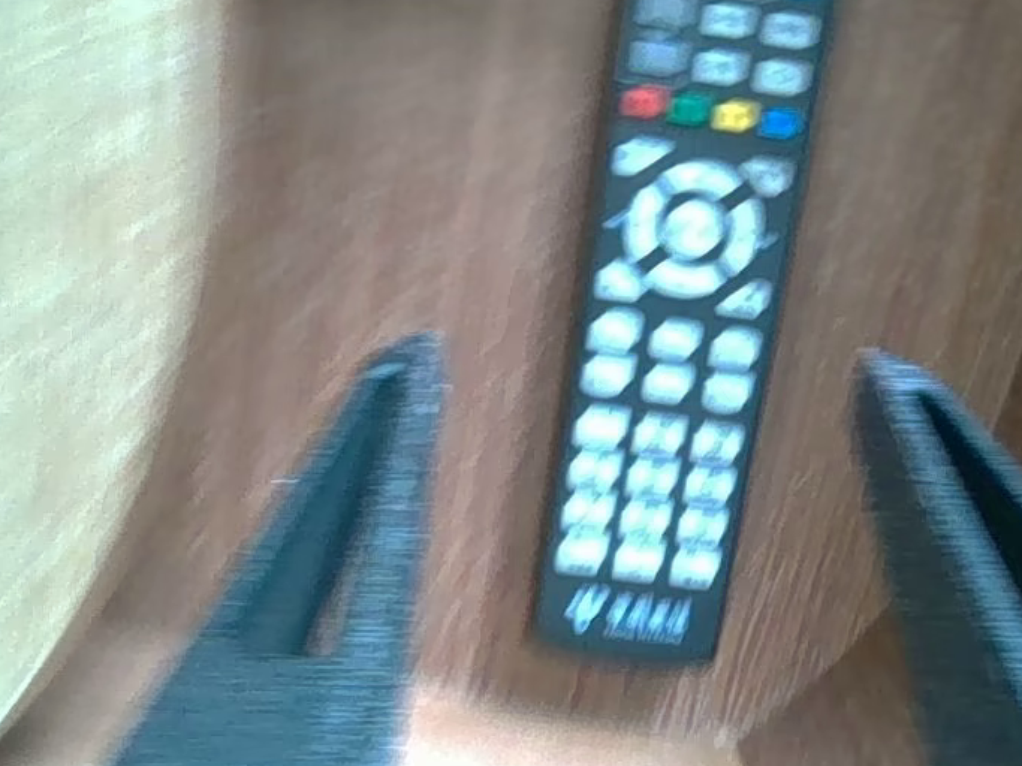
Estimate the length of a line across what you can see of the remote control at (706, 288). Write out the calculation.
Physical span ≈ 4.6 cm
Opposite edges: (590, 270), (778, 299)
Apparent span = √((778 - 590)² + (299 - 270)²) = 190 px
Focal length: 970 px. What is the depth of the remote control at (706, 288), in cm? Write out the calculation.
Depth = focal length × physical span / apparent span = 970 × 4.6 / 190 = 23.5 cm
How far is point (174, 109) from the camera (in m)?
0.14
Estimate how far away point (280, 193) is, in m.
0.24
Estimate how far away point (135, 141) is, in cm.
14.2
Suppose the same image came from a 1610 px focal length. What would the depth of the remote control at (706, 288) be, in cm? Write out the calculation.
Depth = focal length × physical span / apparent span = 1610 × 4.6 / 190 = 39.0 cm
